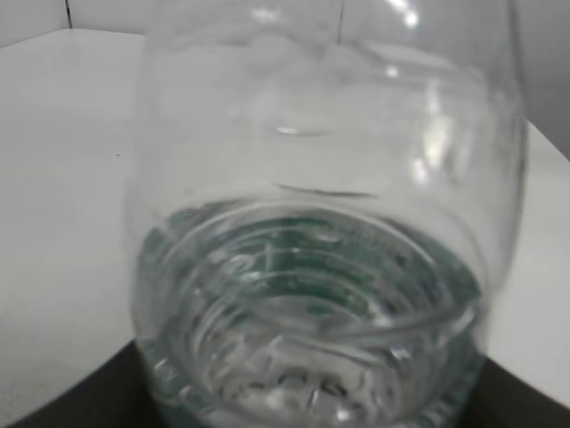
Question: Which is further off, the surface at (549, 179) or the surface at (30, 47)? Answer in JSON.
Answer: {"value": "surface at (30, 47)"}

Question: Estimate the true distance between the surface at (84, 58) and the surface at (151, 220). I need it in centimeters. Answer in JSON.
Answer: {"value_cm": 39.3}

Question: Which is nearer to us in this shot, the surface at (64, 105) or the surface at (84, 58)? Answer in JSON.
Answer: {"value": "surface at (64, 105)"}

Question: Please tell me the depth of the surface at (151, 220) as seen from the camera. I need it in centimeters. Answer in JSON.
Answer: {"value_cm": 25.2}

